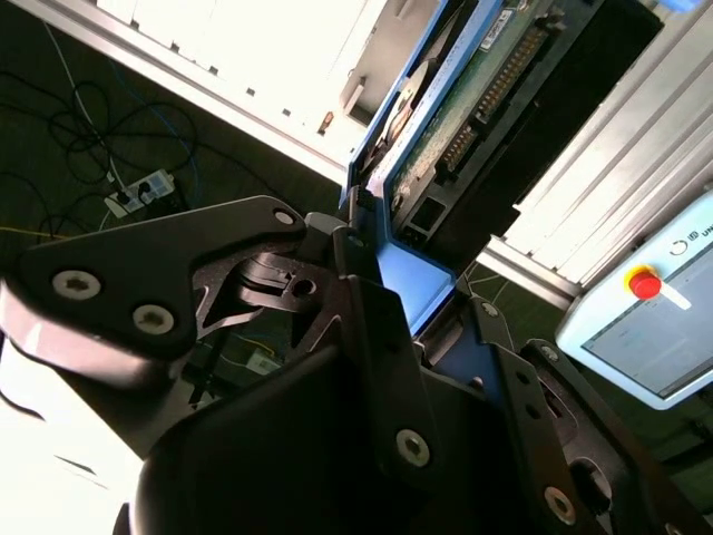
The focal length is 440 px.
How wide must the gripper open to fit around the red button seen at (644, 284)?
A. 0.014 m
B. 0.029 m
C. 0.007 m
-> B
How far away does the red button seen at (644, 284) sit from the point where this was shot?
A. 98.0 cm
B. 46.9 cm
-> B
